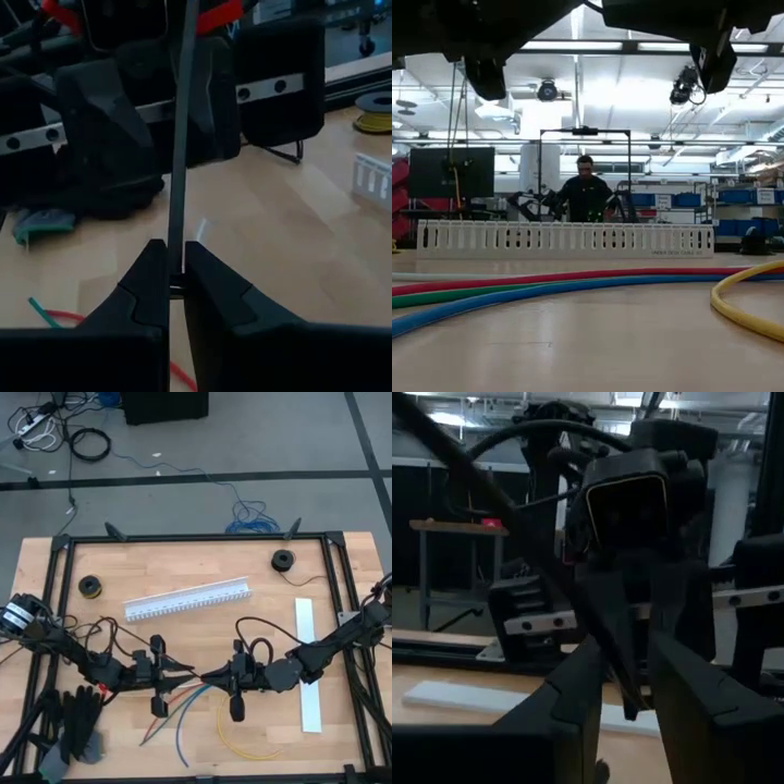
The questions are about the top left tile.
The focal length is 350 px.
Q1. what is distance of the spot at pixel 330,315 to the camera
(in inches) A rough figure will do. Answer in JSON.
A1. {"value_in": 12}

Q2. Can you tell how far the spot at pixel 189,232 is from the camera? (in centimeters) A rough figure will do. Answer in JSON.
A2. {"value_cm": 40}

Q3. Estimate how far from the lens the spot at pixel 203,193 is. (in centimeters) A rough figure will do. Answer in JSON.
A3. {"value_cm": 46}

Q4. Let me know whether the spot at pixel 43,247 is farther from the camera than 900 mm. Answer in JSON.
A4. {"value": false}

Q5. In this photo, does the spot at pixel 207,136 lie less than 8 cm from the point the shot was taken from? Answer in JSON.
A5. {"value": false}

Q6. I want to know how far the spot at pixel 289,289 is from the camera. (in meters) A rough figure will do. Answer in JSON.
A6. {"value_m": 0.32}

